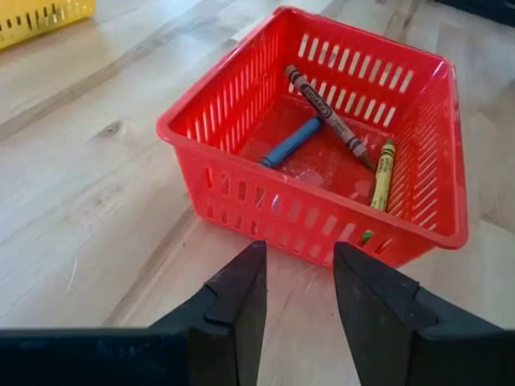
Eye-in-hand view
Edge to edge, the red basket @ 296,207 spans 0.112 meters.
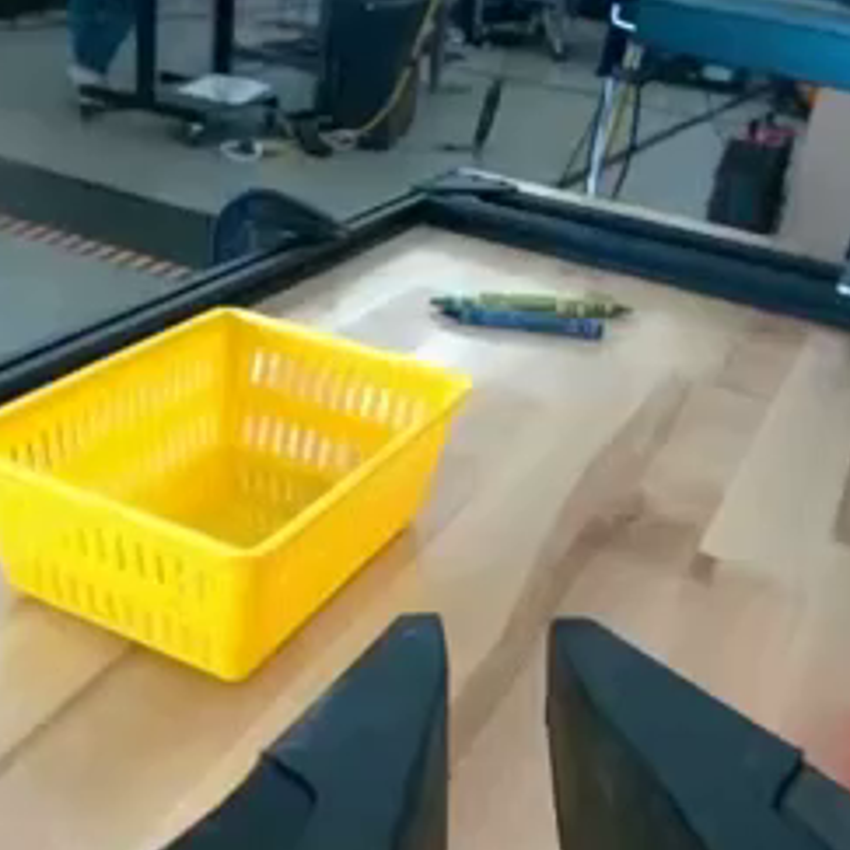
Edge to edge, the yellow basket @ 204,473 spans 0.127 meters.
